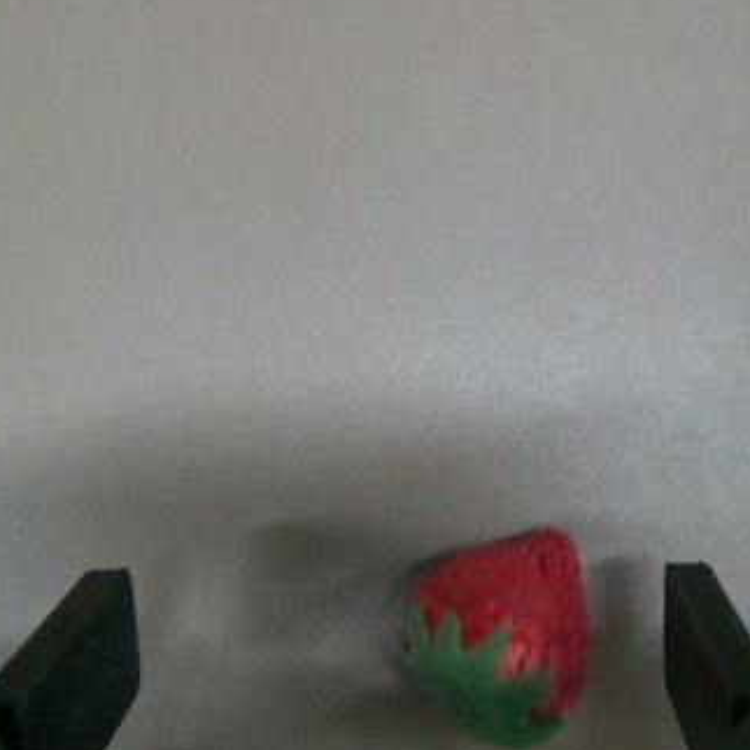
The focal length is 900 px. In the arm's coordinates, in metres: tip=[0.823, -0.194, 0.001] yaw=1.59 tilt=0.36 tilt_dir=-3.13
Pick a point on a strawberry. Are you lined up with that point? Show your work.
Strawberry: at (494, 620)
Going straight down, the gripper lands at: (403, 592)
Error right in the image ≈ 0.016 m
Error up in the image ≈ -0.003 m
Image right, in the arm's axes = (cos(yaw), sin(yaw)) = (cos(1.59), sin(1.59)) = (-0.019, 1.000)
Image up, in the arm's axes = (-sin(yaw), cos(yaw)) = (-1.000, -0.019)
Move = error right × image right + error up × image up = 0.016 × (-0.019, 1.000) + (-0.003) × (-1.000, -0.019) = (0.003, 0.016) m
Goal = tip + move = (0.823, -0.194) + (0.003, 0.016) = (0.826, -0.178) m
Distance to move = √(0.003² + 0.016²) = 0.016 m
Lined up (within 0.02 m)? 0.016 < 0.02, so yes
